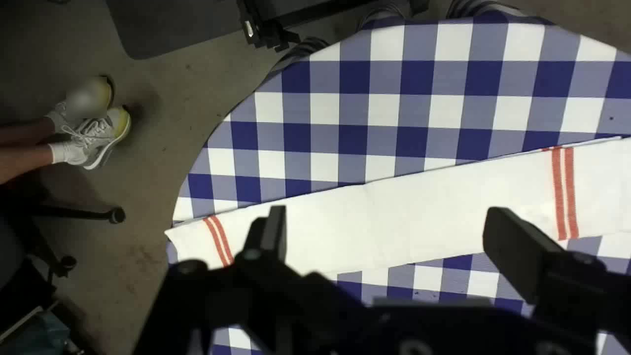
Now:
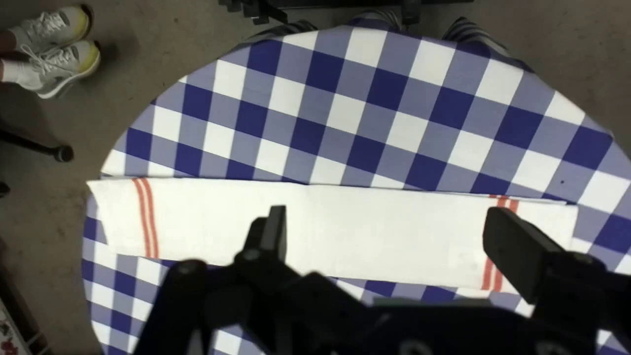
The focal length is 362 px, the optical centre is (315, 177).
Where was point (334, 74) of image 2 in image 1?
[364, 76]
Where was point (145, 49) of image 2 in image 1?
[166, 101]
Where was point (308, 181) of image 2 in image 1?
[364, 180]
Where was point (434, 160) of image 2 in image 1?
[479, 131]
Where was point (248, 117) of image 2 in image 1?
[294, 136]
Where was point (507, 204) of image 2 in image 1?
[561, 153]
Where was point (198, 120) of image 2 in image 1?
[249, 151]
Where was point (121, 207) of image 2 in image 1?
[197, 247]
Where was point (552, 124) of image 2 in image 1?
[586, 67]
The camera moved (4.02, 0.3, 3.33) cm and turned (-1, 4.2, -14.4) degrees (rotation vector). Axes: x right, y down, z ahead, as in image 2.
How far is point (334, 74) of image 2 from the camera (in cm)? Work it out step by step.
Same point in image 1: (364, 76)
Lens distortion: small
Without the rotation = (364, 76) rotated by (1, -4.2, 14.4) degrees = (362, 82)
Disparity in x = 362 - 334 = 28 px
Pixels from centre = 362 - 315 = 47 px
Depth = (focal length * move right - pixels from centre * move ahead) / disparity = (362 * 4.02 - 47 * 3.33) / 28 = (1455.24 - 156.51) / 28 = 1298.73 / 28 = 46.4 cm
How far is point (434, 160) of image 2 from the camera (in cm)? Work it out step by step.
Same point in image 1: (479, 131)
Lens distortion: small
Without the rotation = (479, 131) rotated by (1, -4.2, 14.4) degrees = (455, 164)
Disparity in x = 455 - 434 = 21 px
Pixels from centre = 455 - 315 = 140 px
Depth = (focal length * move right - pixels from centre * move ahead) / disparity = (362 * 4.02 - 140 * 3.33) / 21 = (1455.24 - 466.2) / 21 = 989.04 / 21 = 47.1 cm
